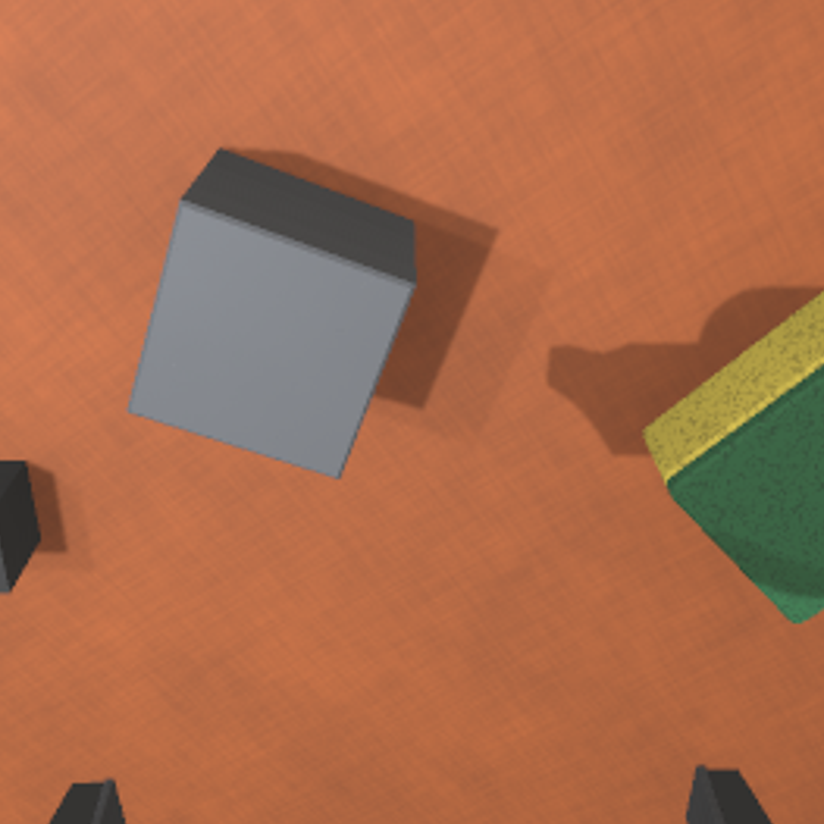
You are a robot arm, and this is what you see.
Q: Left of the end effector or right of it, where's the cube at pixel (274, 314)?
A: left
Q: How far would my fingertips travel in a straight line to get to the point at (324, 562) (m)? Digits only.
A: 0.192
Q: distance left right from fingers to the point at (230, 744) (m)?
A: 0.061 to the left
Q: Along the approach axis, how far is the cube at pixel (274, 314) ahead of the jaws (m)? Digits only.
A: 0.120
